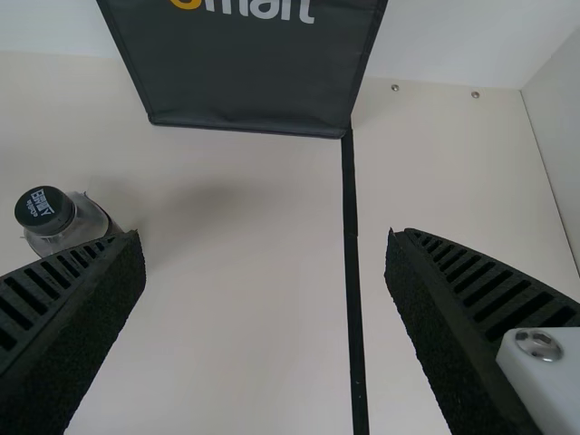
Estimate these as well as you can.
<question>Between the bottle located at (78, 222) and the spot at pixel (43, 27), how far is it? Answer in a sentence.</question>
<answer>The estimated distance from the bottle located at (78, 222) to the spot at pixel (43, 27) is 16.5 in.</answer>
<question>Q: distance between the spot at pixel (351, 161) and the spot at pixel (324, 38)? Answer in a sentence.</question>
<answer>Between the spot at pixel (351, 161) and the spot at pixel (324, 38), the distance is 7.2 in.</answer>
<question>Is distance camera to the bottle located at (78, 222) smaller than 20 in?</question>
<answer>Yep</answer>
